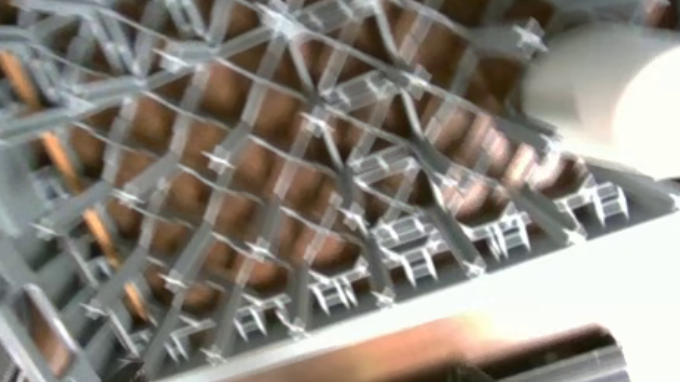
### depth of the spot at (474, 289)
about 33.4 cm

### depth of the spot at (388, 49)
about 30.5 cm

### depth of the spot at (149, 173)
about 31.1 cm

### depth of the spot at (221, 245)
about 35.1 cm

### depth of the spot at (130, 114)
about 31.3 cm

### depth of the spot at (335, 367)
about 38.9 cm

